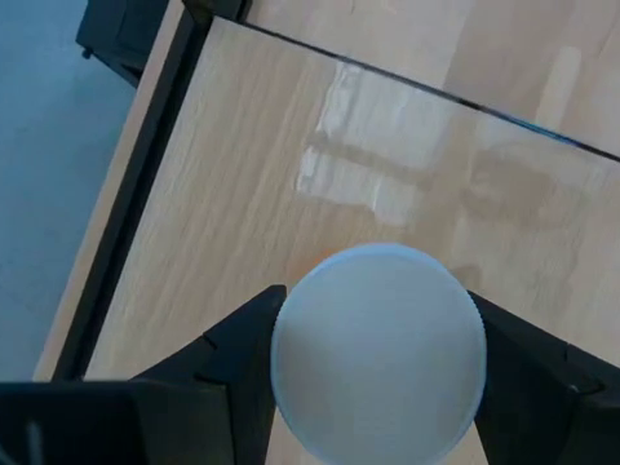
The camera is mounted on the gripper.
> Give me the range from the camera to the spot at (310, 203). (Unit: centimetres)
15.3cm.
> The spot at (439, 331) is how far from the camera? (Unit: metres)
About 0.080m from the camera.
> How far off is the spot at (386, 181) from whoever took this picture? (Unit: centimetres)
15.2cm, roughly.
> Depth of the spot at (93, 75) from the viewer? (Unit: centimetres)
I'd say 105.3cm.
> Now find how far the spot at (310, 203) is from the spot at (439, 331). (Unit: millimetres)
It comes to 83mm.
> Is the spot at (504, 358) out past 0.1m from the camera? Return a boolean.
False
